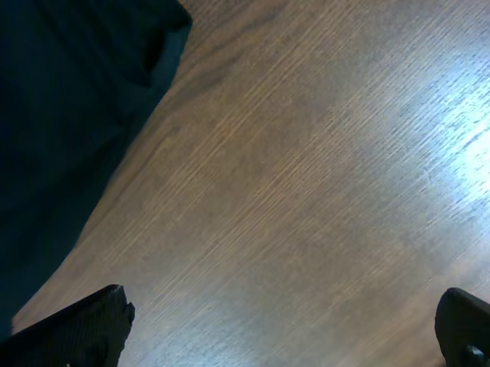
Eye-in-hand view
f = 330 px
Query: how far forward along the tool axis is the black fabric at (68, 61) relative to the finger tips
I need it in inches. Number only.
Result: 5.3
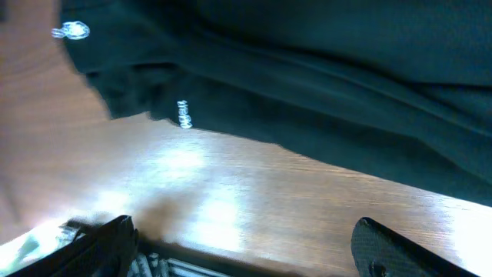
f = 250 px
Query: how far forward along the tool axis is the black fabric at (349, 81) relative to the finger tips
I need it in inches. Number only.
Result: 4.2
